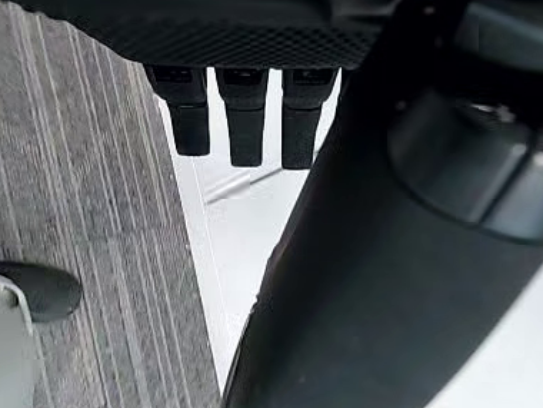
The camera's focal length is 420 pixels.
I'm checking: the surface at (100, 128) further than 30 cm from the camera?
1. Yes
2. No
1. Yes

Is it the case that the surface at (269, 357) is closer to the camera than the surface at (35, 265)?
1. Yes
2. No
1. Yes

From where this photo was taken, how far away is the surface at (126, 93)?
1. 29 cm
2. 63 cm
2. 63 cm

